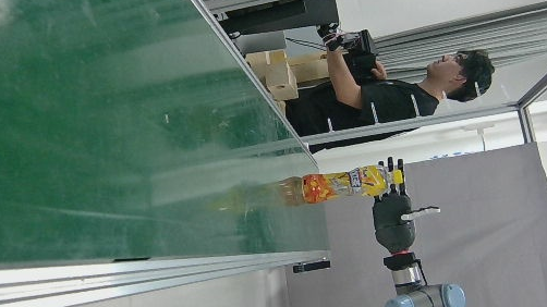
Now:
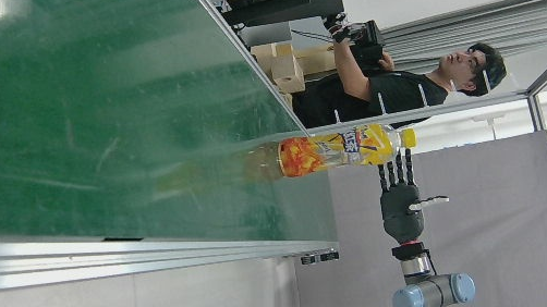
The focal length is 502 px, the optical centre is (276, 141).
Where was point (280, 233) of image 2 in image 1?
[274, 245]
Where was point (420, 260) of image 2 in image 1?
[411, 270]
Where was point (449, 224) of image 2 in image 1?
[440, 234]
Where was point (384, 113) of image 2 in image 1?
[376, 123]
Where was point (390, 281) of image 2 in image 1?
[381, 290]
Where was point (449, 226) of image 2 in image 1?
[440, 236]
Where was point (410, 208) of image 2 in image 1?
[402, 218]
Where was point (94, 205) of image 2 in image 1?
[105, 227]
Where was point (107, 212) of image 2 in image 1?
[117, 234]
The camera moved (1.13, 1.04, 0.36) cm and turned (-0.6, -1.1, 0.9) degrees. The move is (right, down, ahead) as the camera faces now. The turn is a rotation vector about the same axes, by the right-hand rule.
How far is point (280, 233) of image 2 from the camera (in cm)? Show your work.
Match in image 1: (274, 245)
Lens distortion: small
With the camera's turn undone = (274, 245) rotated by (0.6, 1.1, -0.9) degrees = (285, 239)
Disparity in y = 239 - 233 = 6 px, too small to triangulate
Depth ≈ 75.1 cm
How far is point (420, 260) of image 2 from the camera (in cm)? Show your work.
Match in image 1: (411, 270)
Lens distortion: small
With the camera's turn undone = (411, 270) rotated by (0.6, 1.1, -0.9) degrees = (423, 263)
Disparity in x = 423 - 420 = 3 px, too small to triangulate
Depth ≈ 136.8 cm
